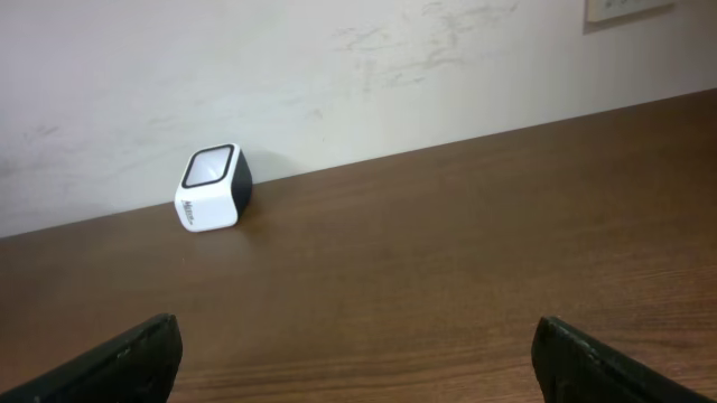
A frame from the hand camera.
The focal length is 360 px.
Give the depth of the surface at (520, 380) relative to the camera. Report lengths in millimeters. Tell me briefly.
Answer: 244 mm or so.
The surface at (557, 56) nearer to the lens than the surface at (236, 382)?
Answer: no
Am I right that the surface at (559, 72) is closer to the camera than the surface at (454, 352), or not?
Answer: no
